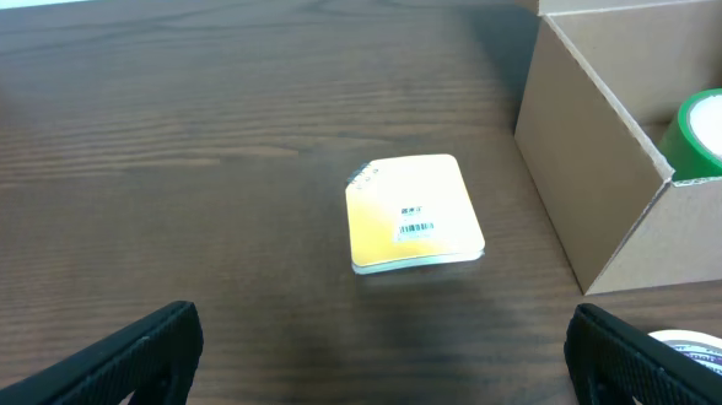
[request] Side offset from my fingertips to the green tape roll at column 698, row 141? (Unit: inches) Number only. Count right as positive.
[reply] 6.9
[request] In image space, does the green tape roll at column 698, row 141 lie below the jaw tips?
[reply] no
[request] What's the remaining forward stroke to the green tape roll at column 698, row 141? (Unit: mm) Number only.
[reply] 135
